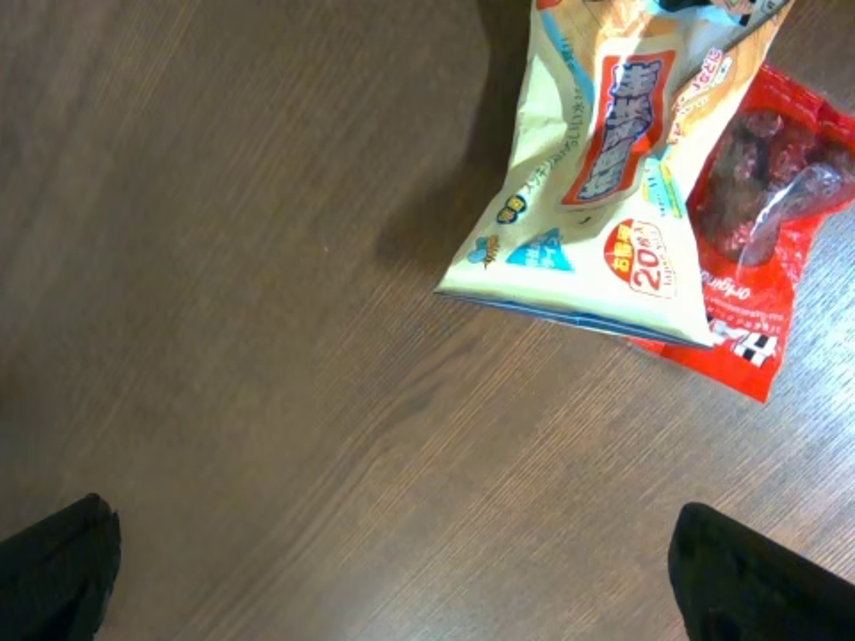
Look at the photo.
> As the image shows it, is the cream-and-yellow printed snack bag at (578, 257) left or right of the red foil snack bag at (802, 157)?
Left
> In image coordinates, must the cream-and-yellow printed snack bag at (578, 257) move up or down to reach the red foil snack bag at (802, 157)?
Up
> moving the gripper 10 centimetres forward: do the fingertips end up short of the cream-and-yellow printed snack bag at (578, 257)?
Yes
